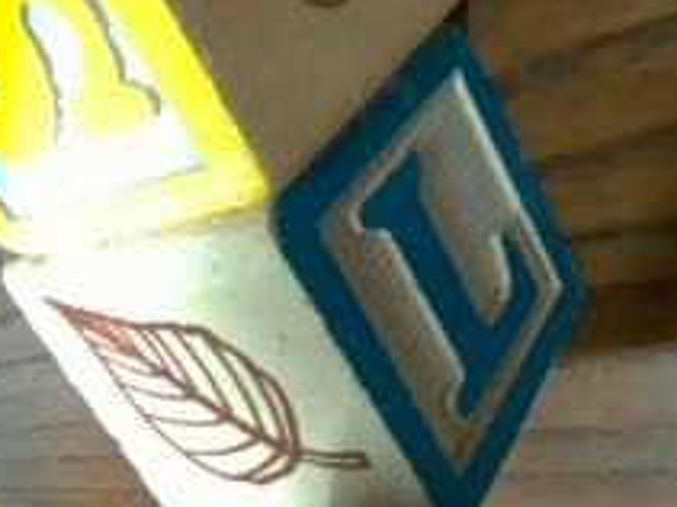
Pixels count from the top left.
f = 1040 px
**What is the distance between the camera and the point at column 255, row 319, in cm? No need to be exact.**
7 centimeters from the camera.

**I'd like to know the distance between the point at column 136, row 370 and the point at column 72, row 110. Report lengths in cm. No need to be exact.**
2 centimeters

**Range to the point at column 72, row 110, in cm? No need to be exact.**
I'd say 7 centimeters.

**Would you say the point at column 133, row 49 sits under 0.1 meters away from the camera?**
Yes

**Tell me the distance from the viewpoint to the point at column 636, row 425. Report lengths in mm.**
That's 104 millimeters.

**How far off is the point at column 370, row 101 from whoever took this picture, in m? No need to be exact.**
0.07 meters, roughly.

